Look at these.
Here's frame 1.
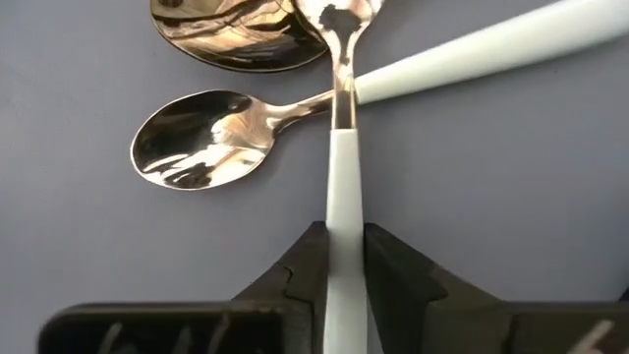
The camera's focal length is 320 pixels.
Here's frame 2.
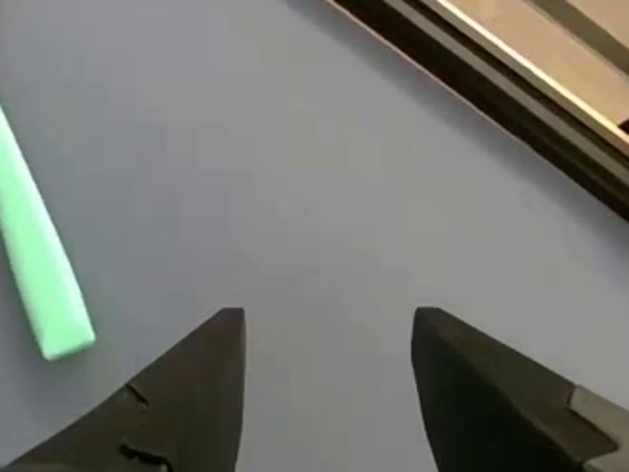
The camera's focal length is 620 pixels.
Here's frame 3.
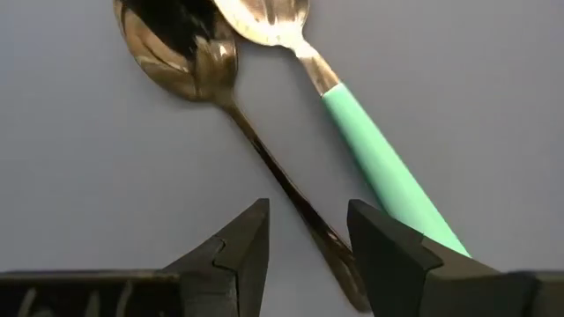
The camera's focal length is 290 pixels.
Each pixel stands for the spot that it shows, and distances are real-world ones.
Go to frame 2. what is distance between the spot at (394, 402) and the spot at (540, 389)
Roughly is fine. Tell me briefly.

About 17 cm apart.

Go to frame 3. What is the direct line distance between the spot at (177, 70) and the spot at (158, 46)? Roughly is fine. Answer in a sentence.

That's roughly 1 cm.

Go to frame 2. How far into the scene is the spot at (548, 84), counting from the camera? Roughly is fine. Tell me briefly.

29 cm from the camera.

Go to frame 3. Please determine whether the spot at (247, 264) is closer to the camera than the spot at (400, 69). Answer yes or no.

Yes

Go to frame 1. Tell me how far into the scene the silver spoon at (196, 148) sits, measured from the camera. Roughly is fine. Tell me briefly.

Looks like 9 cm.

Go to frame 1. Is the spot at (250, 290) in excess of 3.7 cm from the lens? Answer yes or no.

Yes

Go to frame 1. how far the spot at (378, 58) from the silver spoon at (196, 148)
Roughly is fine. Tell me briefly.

Roughly 6 cm in a straight line.

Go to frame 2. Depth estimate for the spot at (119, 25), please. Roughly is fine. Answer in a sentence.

I'd say 26 cm.

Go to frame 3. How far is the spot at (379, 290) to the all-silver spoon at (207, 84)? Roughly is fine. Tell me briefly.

roughly 10 cm

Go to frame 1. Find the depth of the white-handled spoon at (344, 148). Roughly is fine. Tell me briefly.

Roughly 9 cm.

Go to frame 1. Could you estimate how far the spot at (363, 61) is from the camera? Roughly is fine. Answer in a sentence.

The depth is 9 cm.

